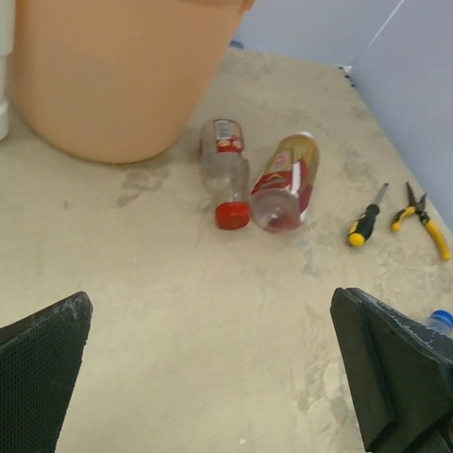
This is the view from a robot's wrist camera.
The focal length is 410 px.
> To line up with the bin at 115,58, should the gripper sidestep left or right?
left
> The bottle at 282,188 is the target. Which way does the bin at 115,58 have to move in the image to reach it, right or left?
right
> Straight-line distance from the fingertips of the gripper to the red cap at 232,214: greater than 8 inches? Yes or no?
yes
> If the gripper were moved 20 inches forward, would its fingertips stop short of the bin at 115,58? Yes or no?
no
